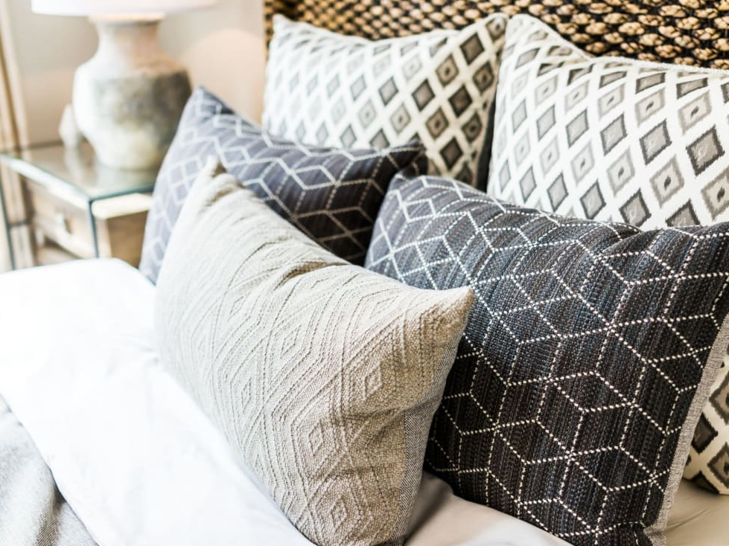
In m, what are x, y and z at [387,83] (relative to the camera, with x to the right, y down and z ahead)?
(0.04, -0.33, 1.29)

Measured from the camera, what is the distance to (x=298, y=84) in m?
1.40

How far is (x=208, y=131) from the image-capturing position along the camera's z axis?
52.3 inches

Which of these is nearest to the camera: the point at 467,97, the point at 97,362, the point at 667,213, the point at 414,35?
the point at 667,213

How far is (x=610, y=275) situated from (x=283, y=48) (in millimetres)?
976

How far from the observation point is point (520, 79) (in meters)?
1.08

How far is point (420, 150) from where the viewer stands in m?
1.16

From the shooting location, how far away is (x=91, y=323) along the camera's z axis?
3.63 feet

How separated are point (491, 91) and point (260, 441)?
2.49ft

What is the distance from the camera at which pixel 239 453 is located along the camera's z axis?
82cm

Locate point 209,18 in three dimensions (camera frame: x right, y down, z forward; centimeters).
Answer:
(-44, -73, 211)

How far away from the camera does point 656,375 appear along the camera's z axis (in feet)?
2.33

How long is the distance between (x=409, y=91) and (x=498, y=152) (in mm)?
252

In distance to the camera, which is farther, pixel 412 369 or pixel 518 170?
pixel 518 170

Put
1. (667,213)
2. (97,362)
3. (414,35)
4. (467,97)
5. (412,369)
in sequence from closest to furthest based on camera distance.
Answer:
(412,369), (667,213), (97,362), (467,97), (414,35)

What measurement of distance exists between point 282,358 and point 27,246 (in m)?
1.57

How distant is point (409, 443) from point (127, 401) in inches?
15.7

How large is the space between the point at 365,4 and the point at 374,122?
451mm

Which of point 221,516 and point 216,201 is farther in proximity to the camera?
point 216,201

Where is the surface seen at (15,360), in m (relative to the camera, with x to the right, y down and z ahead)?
(-0.50, 0.12, 1.05)

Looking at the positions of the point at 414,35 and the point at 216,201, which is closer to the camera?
the point at 216,201

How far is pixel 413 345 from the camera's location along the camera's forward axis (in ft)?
2.23

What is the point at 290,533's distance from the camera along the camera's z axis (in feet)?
2.44
